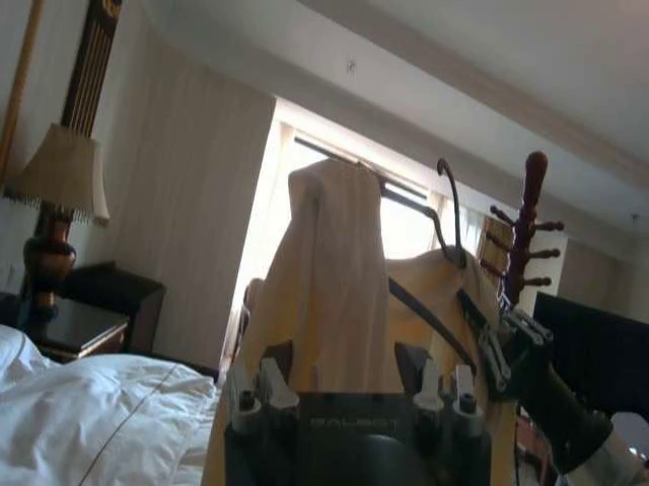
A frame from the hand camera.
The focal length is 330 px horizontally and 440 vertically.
Query: Estimate the extra distance from the camera to the spot at column 194, row 273 compared with the spot at column 126, row 449. [m]
Result: 2.29 meters.
